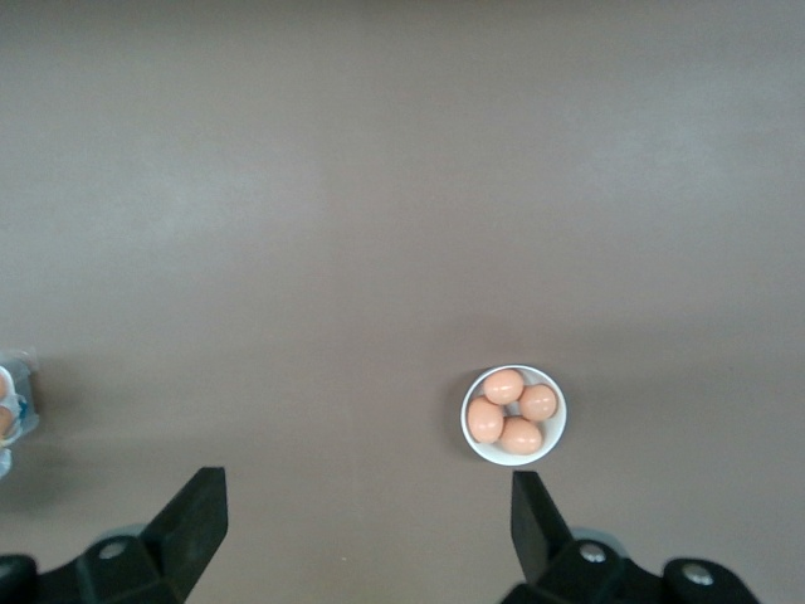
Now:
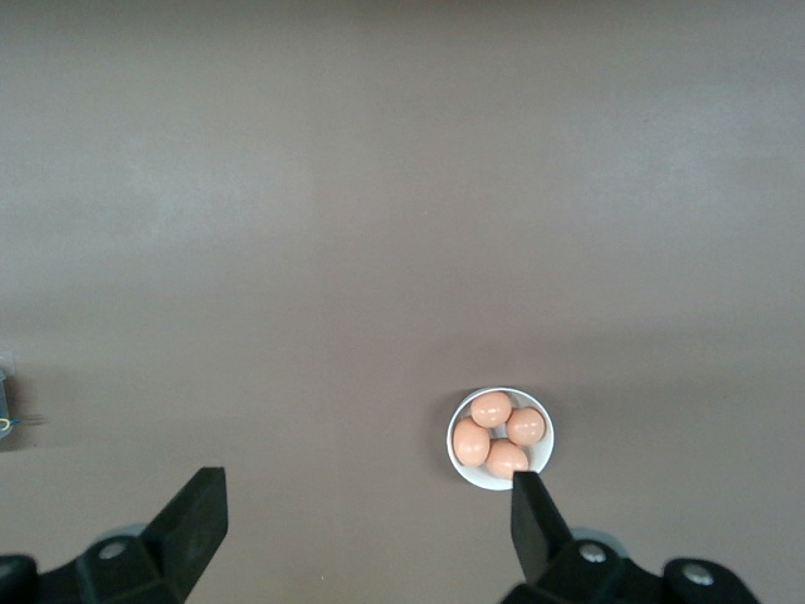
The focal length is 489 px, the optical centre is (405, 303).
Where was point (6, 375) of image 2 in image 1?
[31, 370]
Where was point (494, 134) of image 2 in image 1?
[498, 117]
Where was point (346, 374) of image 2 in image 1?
[360, 358]
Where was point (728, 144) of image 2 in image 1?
[727, 119]
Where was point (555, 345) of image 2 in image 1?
[564, 323]
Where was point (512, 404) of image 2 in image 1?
[524, 382]
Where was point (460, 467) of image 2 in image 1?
[476, 444]
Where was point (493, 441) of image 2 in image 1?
[507, 418]
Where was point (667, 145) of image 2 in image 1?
[667, 123]
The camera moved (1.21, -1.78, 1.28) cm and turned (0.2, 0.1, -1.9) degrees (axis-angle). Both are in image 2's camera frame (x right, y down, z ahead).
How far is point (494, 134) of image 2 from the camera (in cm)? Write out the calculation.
Match in image 1: (498, 117)
Lens distortion: small
Without the rotation = (498, 117) rotated by (-0.2, -0.1, 1.9) degrees = (503, 122)
Disparity in y = 122 − 134 = -12 px
Pixels from centre = 122 − 303 = -181 px
Depth = (focal length × move down − pixels from centre × move ahead) / disparity = (489 × (-1.78) − (-181) × 1.28) / (-12) = (-870.42 − (-231.68)) / (-12) = -638.74 / (-12) = 53.2 cm
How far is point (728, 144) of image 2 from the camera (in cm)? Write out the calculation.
Match in image 1: (727, 119)
Lens distortion: small
Without the rotation = (727, 119) rotated by (-0.2, -0.1, 1.9) degrees = (731, 132)
Disparity in y = 132 − 144 = -12 px
Pixels from centre = 132 − 303 = -171 px
Depth = (focal length × move down − pixels from centre × move ahead) / disparity = (489 × (-1.78) − (-171) × 1.28) / (-12) = (-870.42 − (-218.88)) / (-12) = -651.54 / (-12) = 54.3 cm
